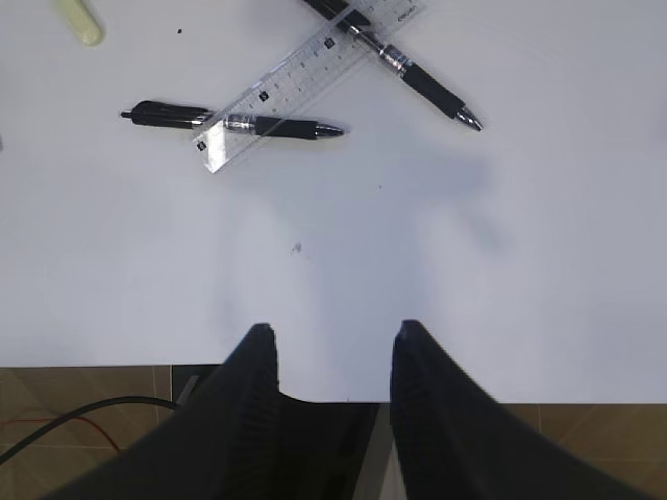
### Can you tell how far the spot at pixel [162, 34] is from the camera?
0.33 m.

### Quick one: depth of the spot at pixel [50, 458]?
1.24 m.

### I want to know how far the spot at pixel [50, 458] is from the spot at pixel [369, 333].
1.26 m.

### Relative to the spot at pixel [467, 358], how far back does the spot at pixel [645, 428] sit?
0.73 m.

